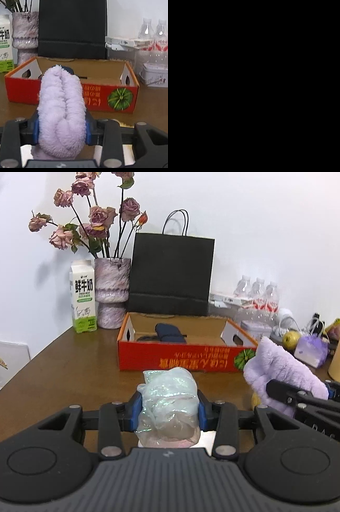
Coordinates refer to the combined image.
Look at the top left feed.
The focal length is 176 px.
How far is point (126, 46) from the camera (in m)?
0.55
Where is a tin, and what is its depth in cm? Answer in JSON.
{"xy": [157, 74], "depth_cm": 52.4}
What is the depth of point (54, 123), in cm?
10.2
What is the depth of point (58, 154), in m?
0.09
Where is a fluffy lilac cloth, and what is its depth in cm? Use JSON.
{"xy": [60, 110], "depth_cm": 11.0}
